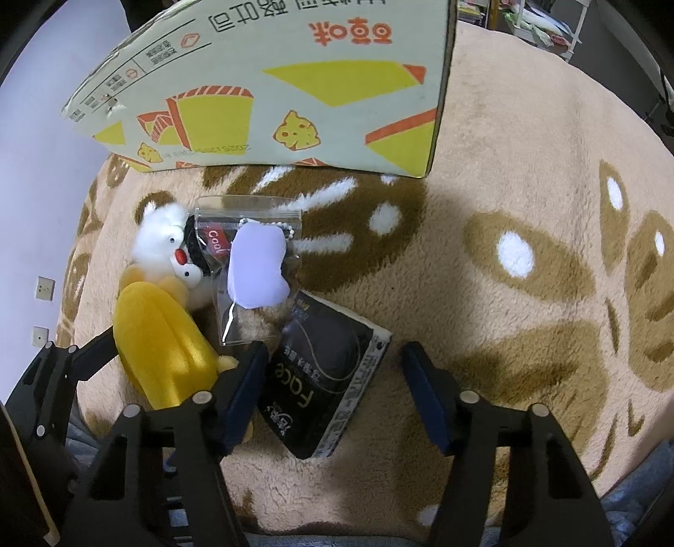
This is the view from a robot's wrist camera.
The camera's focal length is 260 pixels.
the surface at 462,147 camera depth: 13 cm
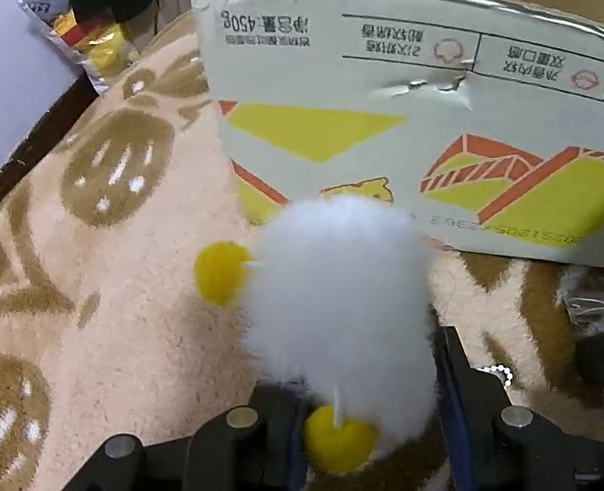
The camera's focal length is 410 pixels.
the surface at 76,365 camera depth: 17 cm
